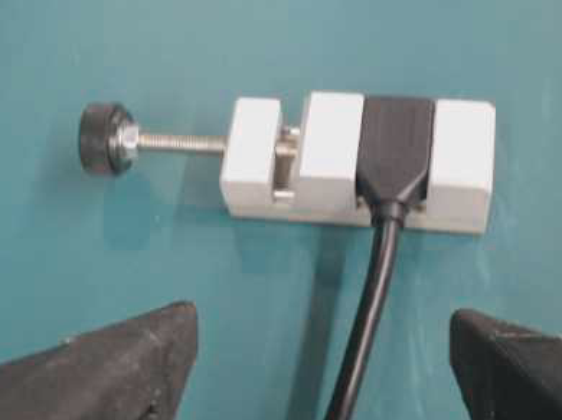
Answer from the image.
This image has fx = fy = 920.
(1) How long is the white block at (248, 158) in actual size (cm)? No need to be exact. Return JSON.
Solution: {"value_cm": 3}
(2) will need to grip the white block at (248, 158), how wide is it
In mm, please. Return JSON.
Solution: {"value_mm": 12}
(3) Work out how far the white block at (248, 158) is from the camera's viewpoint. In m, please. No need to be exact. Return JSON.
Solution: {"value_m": 0.22}
